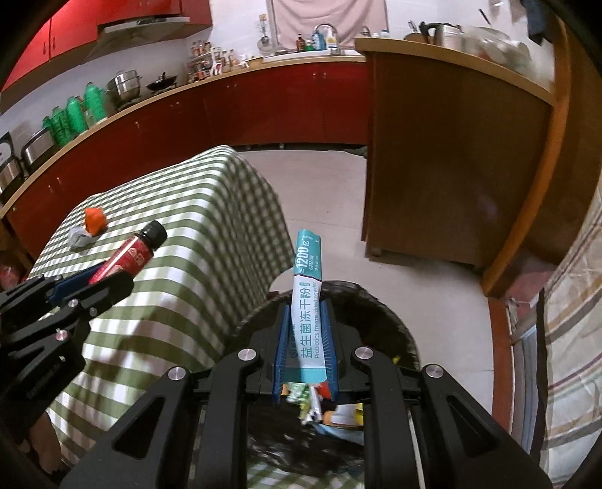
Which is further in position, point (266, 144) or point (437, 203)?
point (266, 144)

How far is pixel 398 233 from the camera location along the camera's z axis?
0.771 m

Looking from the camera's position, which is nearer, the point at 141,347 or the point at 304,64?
the point at 141,347

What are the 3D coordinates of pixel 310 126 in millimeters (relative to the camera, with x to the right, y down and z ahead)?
(47, -974, 1584)

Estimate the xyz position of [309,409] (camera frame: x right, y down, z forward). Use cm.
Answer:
(0.6, 19.9, 24.6)

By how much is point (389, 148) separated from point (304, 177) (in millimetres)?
918

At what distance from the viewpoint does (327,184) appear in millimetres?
1342

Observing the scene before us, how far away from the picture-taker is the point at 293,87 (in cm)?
136.8

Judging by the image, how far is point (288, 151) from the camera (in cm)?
178.1

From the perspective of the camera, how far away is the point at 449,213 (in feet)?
2.076

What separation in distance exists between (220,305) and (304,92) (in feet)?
5.474

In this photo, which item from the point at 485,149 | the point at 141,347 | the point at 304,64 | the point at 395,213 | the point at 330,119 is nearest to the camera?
the point at 141,347

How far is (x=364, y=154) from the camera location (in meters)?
1.578

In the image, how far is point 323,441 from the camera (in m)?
0.206

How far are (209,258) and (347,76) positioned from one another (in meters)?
1.607

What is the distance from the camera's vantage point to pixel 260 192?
0.478 metres

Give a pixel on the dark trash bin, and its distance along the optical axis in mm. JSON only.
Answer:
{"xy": [395, 324], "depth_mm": 239}

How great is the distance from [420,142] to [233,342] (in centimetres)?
62.2
